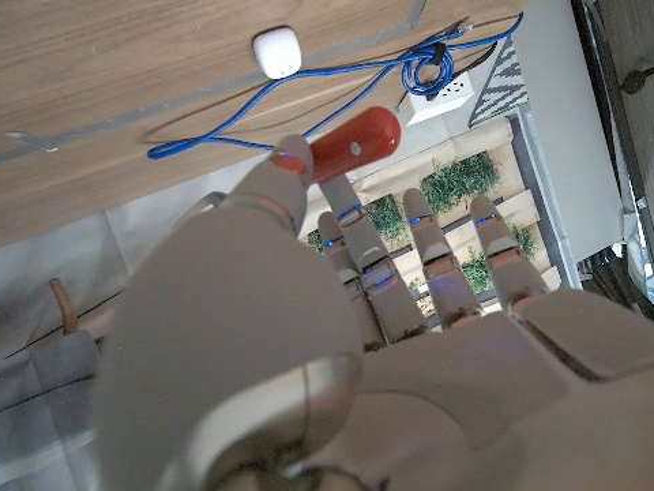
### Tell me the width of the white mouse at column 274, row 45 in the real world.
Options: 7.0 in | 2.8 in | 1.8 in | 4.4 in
1.8 in

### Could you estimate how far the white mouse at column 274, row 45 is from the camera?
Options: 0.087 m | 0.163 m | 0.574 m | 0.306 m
0.306 m

